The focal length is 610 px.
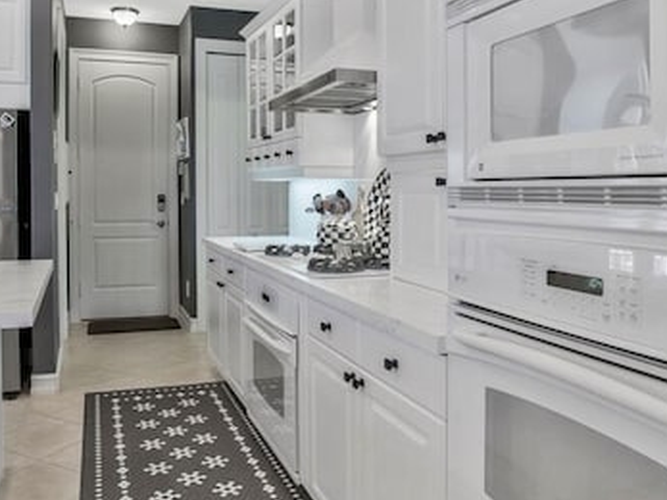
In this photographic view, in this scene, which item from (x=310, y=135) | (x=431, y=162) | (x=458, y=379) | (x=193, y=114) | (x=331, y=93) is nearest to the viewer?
(x=458, y=379)

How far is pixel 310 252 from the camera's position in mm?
3195

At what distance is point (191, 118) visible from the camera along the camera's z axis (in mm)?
4981

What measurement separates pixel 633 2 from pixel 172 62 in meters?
5.21

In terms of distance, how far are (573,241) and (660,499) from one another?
14.6 inches

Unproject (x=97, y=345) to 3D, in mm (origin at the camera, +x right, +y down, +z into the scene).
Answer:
(-1849, 731, 4728)

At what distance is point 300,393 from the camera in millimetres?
2299

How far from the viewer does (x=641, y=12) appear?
86 cm

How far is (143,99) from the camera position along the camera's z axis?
546 cm

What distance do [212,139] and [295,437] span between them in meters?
3.20

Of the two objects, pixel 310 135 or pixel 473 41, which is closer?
pixel 473 41

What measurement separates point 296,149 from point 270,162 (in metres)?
0.52

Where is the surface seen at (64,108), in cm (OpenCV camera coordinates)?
(-218, -114, 471)

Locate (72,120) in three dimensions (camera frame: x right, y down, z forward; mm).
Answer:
(-2365, -1172, 5267)

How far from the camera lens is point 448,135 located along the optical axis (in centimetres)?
132

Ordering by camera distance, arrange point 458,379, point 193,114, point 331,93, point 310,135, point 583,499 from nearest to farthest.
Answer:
point 583,499, point 458,379, point 331,93, point 310,135, point 193,114

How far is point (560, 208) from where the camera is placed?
1.02 m

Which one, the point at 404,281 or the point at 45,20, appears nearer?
the point at 404,281

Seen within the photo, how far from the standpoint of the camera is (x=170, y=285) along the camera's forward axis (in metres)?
5.65

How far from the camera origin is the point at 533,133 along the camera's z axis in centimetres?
109

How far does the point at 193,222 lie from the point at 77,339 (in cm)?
132

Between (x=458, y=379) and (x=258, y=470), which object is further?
(x=258, y=470)

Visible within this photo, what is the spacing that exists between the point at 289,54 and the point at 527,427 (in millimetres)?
2540
